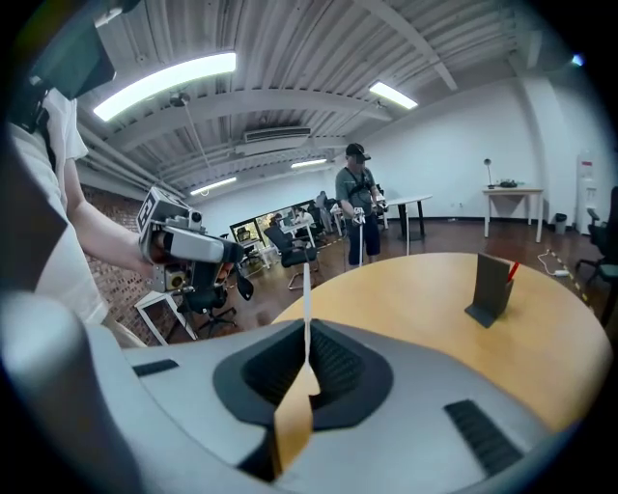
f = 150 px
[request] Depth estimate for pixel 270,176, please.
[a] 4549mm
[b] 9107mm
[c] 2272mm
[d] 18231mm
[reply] a
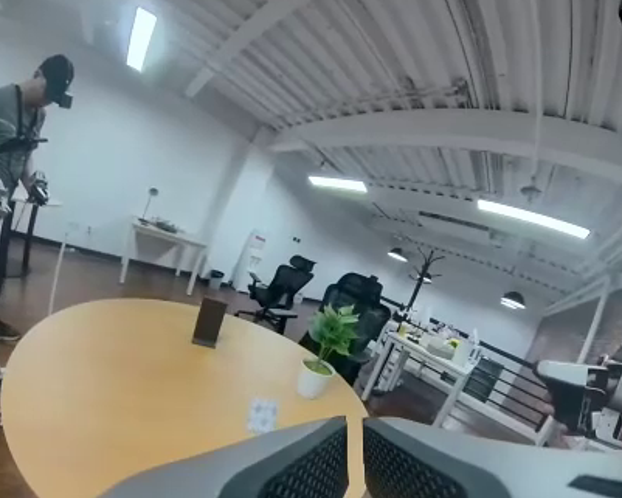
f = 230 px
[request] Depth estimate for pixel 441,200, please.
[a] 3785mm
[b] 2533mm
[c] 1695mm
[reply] a
